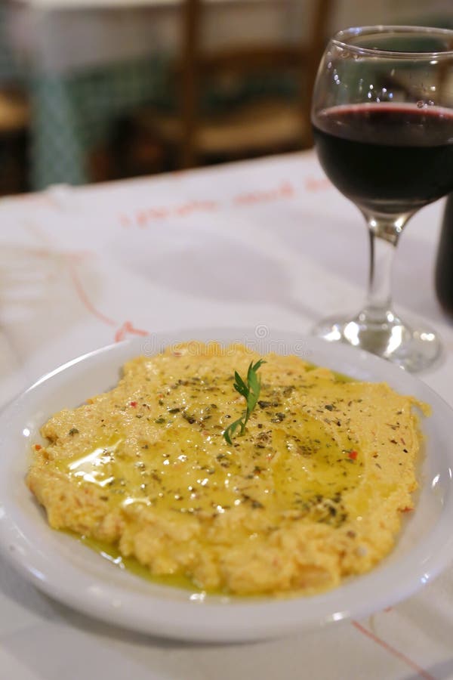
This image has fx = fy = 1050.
> I need the length of the wine glass base at x=386, y=339. Use centimeters. Format: JSON
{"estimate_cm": 6}
> Okay, the wine glass stem at x=381, y=264 versus the green herb garnish at x=248, y=397: which one's closer to the camera? Format: JSON
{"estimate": "green herb garnish"}
> Along its longest axis, how long is the wine glass stem at x=381, y=264? Use centimeters. Format: JSON
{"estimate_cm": 6}
> So how long's the food on plate at x=235, y=471? Use centimeters. Format: JSON
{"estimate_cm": 15}
